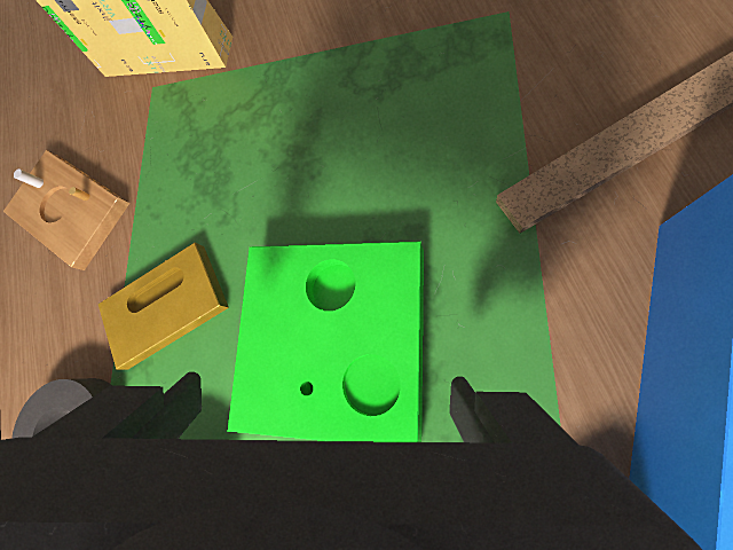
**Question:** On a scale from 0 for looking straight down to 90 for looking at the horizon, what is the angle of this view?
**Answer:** about 19°

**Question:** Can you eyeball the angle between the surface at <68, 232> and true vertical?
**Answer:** about 90°

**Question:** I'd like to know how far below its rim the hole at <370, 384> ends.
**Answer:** about 0.004 m

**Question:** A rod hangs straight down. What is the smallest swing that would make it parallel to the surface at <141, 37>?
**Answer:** about 13°

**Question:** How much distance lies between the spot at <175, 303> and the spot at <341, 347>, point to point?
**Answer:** about 0.113 m

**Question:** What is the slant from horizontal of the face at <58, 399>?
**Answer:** about 0°

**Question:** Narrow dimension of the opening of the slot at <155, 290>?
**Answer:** about 0.014 m

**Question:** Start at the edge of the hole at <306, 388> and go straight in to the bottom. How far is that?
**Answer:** about 0.014 m

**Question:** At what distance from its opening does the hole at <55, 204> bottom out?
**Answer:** about 0.003 m

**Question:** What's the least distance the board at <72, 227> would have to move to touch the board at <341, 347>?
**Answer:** about 0.119 m

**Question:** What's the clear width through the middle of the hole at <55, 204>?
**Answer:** about 0.029 m

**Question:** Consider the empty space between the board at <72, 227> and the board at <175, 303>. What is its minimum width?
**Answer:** about 0.039 m

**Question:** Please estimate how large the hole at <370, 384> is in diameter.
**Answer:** about 0.029 m

